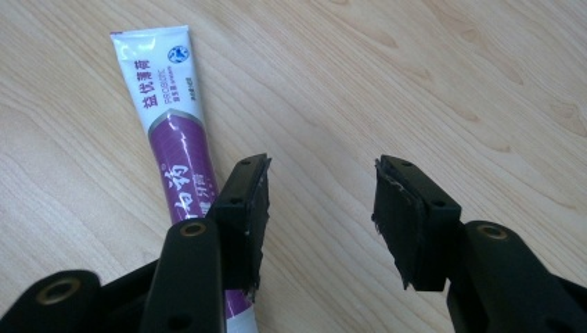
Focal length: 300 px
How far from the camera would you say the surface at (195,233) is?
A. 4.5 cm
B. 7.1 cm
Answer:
B.
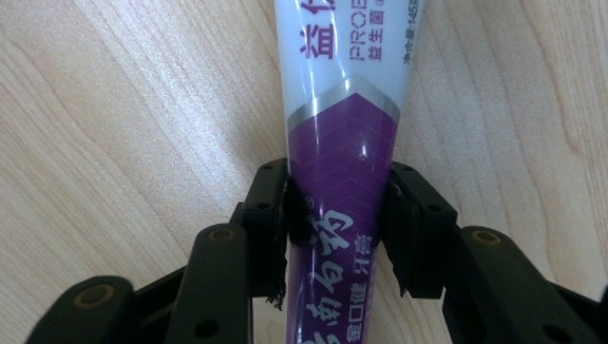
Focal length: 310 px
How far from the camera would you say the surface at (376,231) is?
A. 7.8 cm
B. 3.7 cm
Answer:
A.
